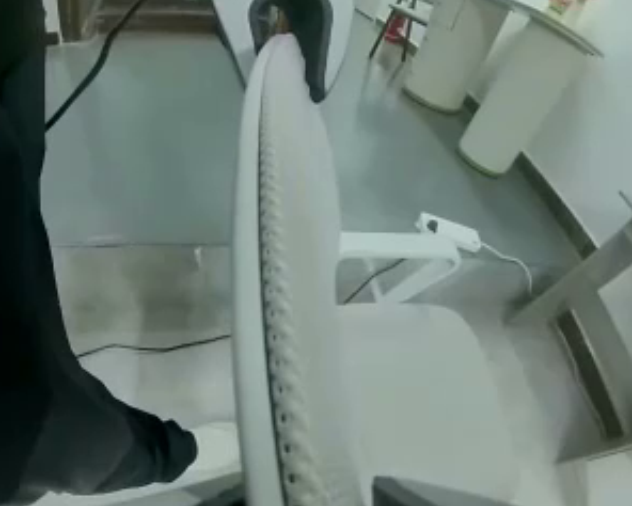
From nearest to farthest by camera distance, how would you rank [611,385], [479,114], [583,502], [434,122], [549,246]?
[583,502], [611,385], [549,246], [479,114], [434,122]

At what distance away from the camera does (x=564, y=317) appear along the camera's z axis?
1.326 m

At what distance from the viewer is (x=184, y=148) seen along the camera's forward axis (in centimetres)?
111.7

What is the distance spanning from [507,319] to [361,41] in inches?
106.10

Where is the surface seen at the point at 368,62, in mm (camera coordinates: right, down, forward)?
(376, -1438, 2310)

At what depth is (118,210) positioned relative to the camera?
0.869 meters

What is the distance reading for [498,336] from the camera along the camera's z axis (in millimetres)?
1223

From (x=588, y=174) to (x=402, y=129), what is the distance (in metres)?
0.960

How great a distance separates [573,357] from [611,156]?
0.980 metres

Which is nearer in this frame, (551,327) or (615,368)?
(615,368)

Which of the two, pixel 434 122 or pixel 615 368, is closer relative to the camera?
pixel 615 368

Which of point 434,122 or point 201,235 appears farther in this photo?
point 434,122

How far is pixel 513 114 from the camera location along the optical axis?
4.394ft

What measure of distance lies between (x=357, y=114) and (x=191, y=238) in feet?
3.729

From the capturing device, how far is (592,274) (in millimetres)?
1021

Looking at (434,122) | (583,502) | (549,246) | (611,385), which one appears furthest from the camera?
(434,122)

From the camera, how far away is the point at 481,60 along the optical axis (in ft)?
5.806

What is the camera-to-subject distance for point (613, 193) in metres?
1.180

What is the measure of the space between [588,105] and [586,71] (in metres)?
0.192

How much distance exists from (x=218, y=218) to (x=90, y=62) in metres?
1.543

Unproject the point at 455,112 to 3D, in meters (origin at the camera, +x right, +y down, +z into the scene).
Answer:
(0.915, -0.969, 2.031)

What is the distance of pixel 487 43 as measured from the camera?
1.679 metres

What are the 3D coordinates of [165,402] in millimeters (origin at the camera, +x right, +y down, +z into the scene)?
(-432, 407, 798)
